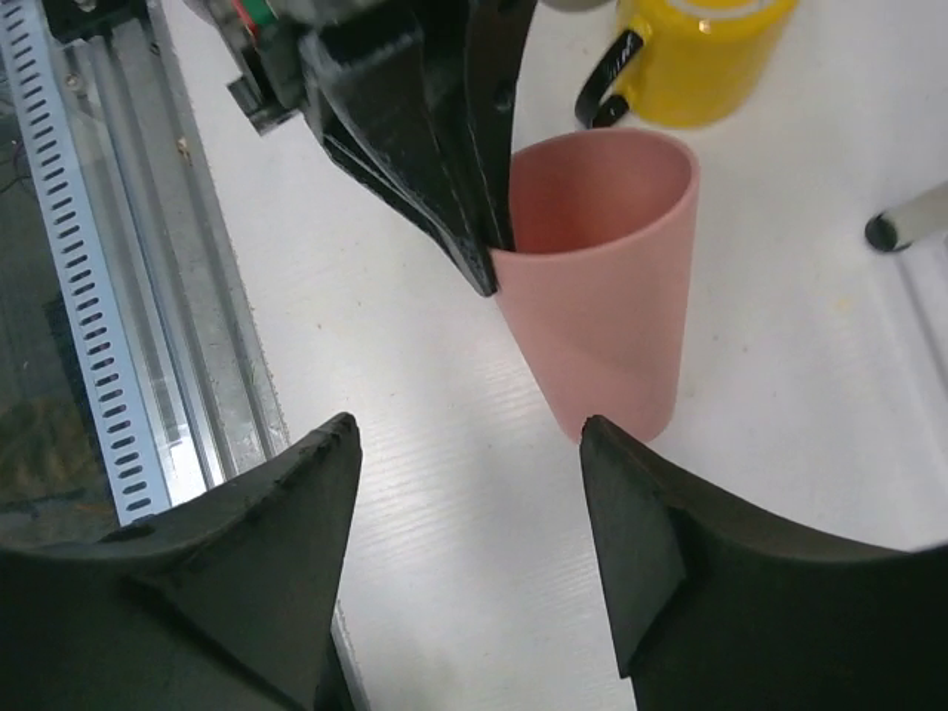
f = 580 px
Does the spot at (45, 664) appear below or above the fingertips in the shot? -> below
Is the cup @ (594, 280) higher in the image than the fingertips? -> yes
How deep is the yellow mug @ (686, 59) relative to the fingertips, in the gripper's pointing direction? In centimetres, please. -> 20.6 cm
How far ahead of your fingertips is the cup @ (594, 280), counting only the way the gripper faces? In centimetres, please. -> 6.0 cm
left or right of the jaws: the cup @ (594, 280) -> right
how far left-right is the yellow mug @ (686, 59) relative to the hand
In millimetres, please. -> 102 mm right
